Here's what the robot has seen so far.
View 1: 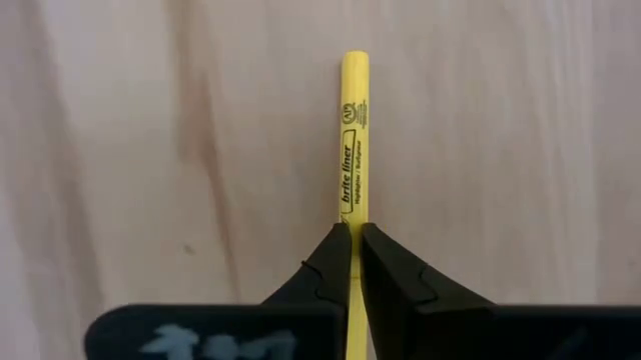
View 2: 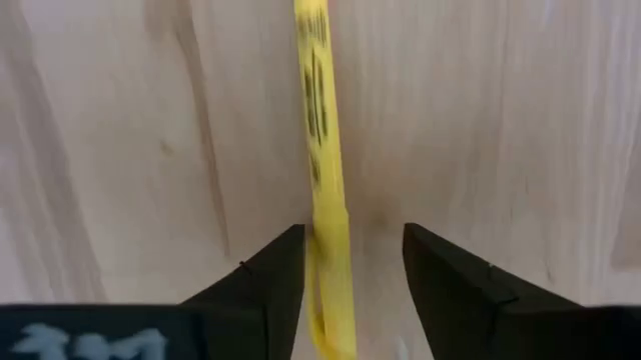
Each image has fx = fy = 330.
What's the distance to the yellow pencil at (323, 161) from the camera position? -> About 10.1 cm
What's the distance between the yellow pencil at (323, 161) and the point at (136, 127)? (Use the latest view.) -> About 6.0 cm
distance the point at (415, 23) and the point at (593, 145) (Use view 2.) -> About 7.4 cm
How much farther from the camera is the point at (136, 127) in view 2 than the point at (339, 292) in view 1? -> 4.0 cm
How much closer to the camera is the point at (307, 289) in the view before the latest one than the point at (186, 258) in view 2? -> 5.2 cm
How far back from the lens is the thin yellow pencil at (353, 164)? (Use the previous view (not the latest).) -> About 10.4 cm
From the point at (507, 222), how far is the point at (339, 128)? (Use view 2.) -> About 6.9 cm
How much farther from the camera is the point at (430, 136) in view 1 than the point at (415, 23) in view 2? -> 2.1 cm
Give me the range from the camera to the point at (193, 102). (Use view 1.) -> About 11.0 cm
